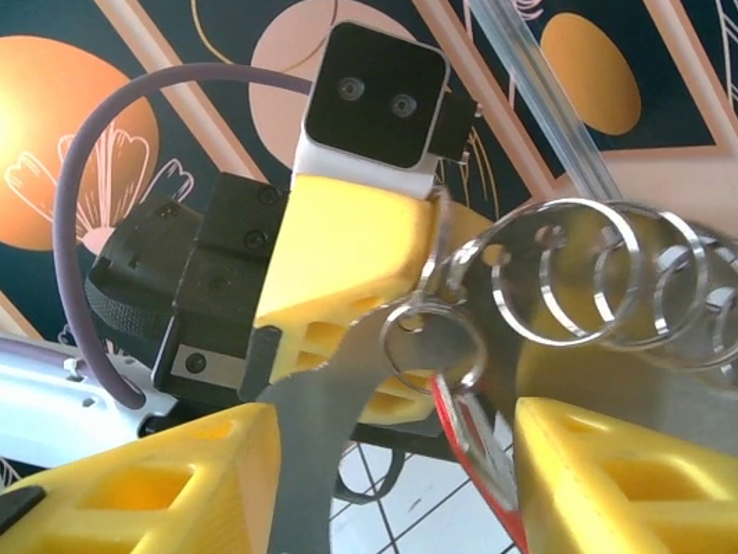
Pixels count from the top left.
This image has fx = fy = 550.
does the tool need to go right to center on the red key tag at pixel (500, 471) Yes.
